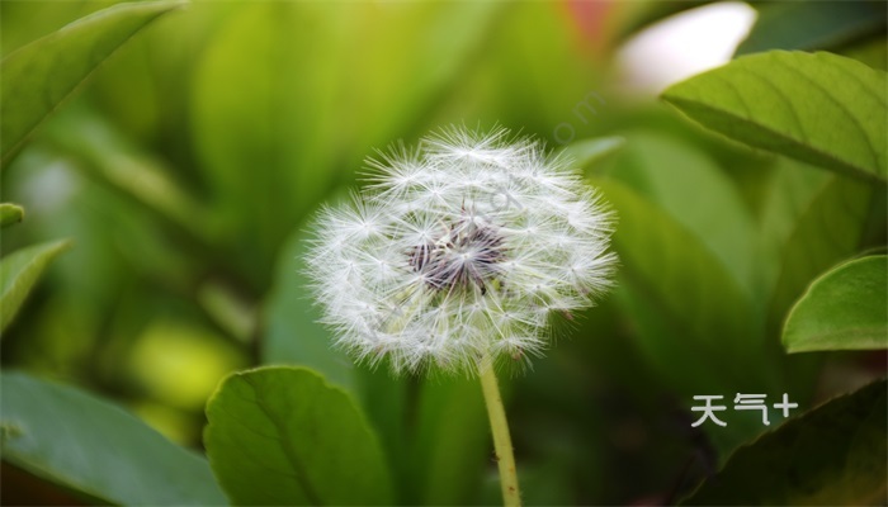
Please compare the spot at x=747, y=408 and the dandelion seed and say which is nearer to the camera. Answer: the dandelion seed
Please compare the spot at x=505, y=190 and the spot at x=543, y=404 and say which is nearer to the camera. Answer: the spot at x=505, y=190
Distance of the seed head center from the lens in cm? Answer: approximately 20.2 cm
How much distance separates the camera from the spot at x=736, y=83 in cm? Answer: approximately 21.4 cm
